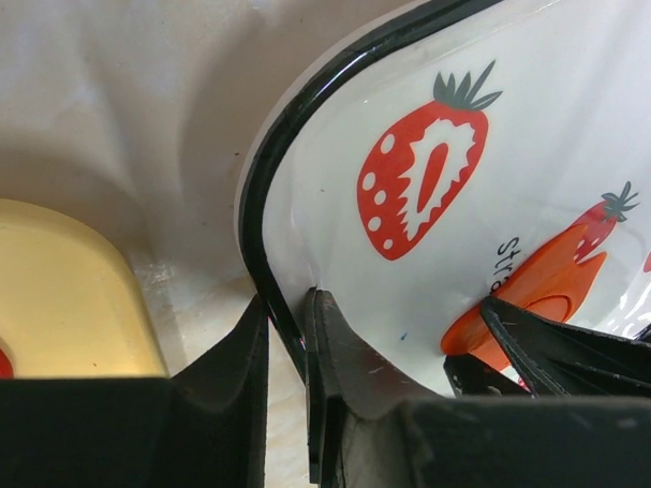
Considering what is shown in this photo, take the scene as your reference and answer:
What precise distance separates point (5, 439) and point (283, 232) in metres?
0.106

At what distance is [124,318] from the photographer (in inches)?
4.85

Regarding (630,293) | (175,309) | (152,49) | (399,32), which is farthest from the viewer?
(630,293)

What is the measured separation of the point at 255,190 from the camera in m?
0.118

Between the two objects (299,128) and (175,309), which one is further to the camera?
(175,309)

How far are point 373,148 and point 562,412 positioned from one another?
0.333 ft

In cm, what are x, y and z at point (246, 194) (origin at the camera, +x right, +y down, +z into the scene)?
(-2.0, -1.3, 11.8)

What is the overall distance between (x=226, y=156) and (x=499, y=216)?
0.118m

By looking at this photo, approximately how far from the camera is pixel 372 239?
0.514ft

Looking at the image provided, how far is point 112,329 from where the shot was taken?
0.126 meters

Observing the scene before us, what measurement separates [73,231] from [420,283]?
134 mm

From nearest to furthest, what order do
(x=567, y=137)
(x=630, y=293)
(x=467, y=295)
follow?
(x=567, y=137) < (x=467, y=295) < (x=630, y=293)

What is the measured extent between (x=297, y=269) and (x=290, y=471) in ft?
0.584

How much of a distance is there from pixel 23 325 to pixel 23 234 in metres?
0.030

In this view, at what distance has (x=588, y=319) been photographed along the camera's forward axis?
1.061ft

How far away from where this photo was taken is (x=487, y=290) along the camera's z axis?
22.4cm

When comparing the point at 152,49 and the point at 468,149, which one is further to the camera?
the point at 468,149

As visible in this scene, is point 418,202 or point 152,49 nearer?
point 152,49

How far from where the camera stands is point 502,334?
0.211 m

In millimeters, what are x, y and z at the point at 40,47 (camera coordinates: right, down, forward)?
(-51, -35, 78)

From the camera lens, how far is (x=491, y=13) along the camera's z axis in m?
0.117

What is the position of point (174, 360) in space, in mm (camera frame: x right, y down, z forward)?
(-51, 39, 153)

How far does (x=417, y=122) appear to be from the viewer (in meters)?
0.130
